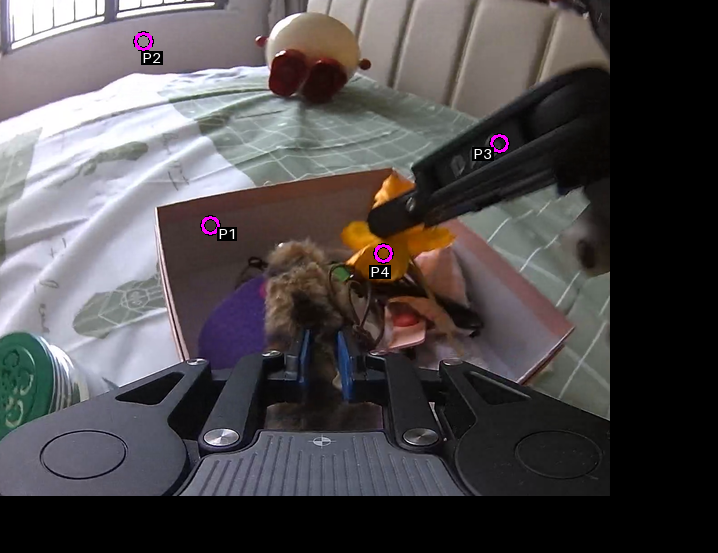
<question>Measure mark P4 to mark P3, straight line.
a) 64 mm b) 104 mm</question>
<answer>b</answer>
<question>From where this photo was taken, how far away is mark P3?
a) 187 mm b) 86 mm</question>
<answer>b</answer>
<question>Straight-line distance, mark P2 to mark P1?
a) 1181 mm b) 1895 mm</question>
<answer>b</answer>
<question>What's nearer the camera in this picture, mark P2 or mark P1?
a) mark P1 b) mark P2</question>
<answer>a</answer>
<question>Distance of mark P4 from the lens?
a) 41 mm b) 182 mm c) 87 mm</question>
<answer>b</answer>
